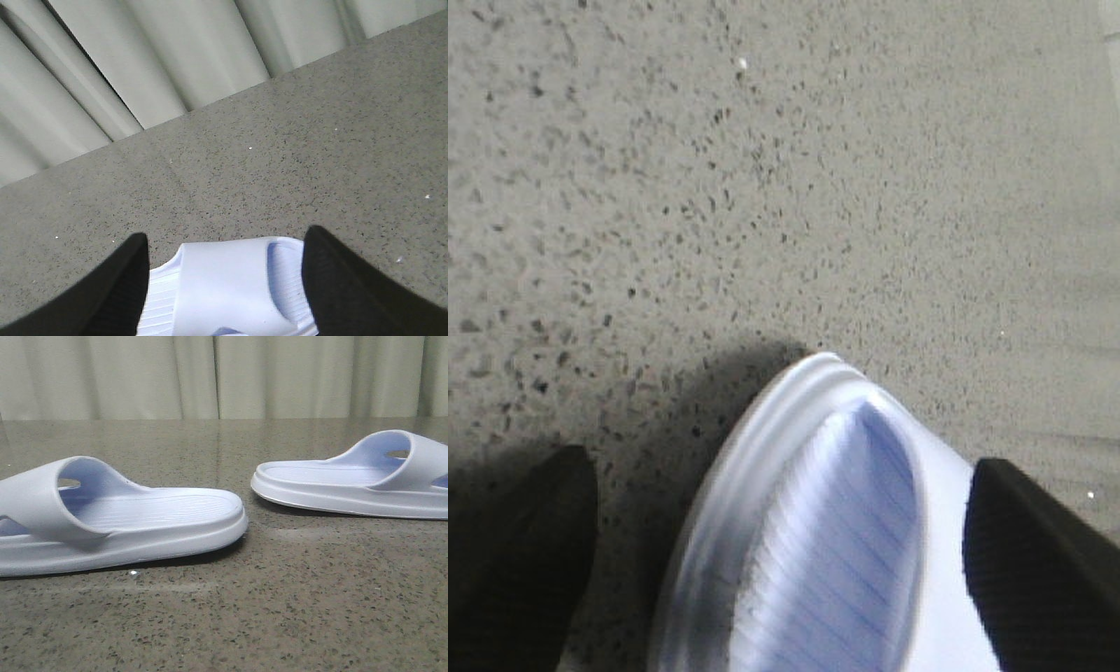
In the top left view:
Query: In the eye-in-hand camera, how far vertically is the slipper seen at x=224, y=287 from the gripper's approach line? Use a full sentence.
Result: Looking through the wrist camera, the vertical separation between the gripper's forward line and the slipper seen at x=224, y=287 is 0.12 meters down.
Query: how far forward along the approach axis is the slipper seen at x=224, y=287 relative to the finger tips
Use a full sentence.
Result: The forward distance from the fingertips along the tool axis to the slipper seen at x=224, y=287 is 0.12 meters.
